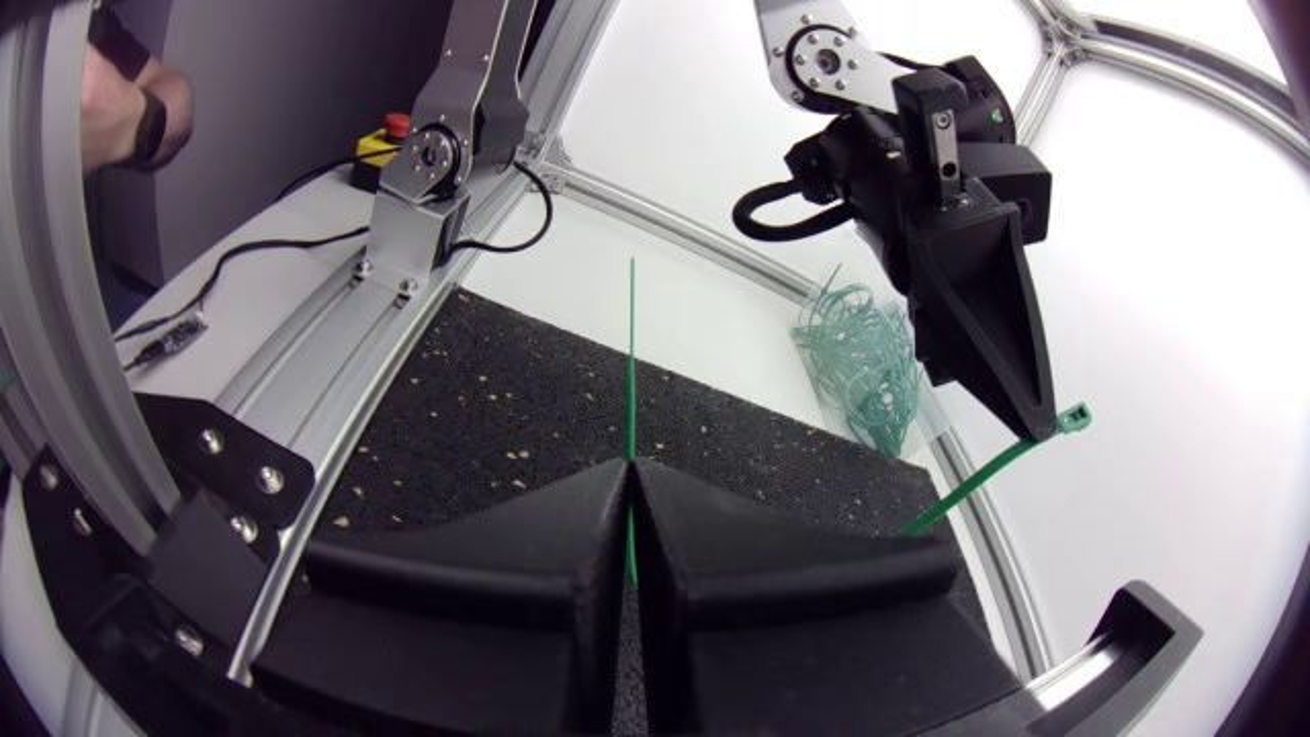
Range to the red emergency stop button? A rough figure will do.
It's roughly 43 cm from the lens.
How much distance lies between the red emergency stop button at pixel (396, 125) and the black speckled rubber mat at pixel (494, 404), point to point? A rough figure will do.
That's roughly 36 cm.
